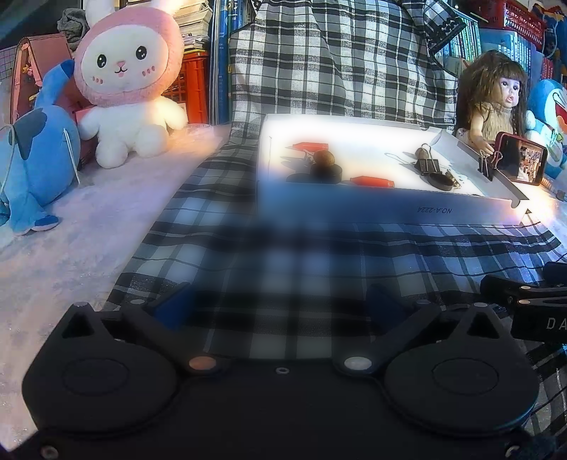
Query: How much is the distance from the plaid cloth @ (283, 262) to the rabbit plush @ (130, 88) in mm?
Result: 307 millimeters.
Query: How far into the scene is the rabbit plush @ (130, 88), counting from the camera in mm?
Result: 278 millimeters.
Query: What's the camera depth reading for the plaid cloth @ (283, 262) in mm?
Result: 172 millimeters.
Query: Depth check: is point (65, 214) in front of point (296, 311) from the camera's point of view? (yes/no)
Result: No.
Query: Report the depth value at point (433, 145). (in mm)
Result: 381 millimeters.
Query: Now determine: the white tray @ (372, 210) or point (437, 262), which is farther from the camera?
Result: The white tray @ (372, 210).
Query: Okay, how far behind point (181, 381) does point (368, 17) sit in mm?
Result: 277 millimeters.
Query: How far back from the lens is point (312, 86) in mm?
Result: 360 millimeters.
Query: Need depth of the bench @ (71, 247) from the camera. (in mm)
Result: 179 millimeters.
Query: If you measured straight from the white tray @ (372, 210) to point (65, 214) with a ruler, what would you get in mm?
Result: 309 millimeters.
